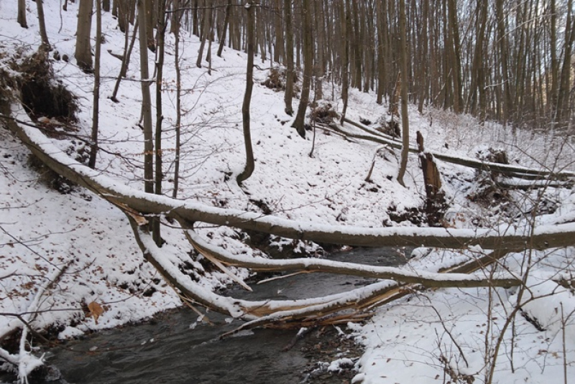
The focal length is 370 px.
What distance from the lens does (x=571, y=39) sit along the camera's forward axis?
16312 mm

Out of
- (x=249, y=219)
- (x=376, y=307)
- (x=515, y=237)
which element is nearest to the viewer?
(x=515, y=237)

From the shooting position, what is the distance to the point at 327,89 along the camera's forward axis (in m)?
23.7

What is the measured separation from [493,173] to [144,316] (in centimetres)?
1275

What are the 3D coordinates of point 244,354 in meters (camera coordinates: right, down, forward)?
(-0.58, 2.21, 4.98)

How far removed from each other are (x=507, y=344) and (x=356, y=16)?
20.7 m

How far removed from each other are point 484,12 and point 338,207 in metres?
15.7

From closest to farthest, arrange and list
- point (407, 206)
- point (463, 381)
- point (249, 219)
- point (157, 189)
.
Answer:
point (463, 381) < point (249, 219) < point (157, 189) < point (407, 206)

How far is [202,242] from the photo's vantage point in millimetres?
4762

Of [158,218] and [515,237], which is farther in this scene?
[158,218]

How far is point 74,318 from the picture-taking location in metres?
5.54

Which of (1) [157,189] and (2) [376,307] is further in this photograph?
(1) [157,189]

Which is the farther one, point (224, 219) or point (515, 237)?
point (224, 219)

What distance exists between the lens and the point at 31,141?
621 centimetres

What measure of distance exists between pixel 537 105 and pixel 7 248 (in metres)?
33.7

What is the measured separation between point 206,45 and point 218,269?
19.3 m

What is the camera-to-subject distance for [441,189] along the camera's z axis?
42.4 feet

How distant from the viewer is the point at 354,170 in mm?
14180

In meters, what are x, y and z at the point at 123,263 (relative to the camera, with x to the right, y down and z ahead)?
(-2.98, 1.31, 6.70)

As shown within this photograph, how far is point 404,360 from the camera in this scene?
3861mm

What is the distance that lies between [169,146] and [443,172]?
11.0 m

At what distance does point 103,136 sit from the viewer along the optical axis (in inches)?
356

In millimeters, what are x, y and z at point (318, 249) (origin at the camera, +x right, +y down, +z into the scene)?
(836, 1537, 9836)
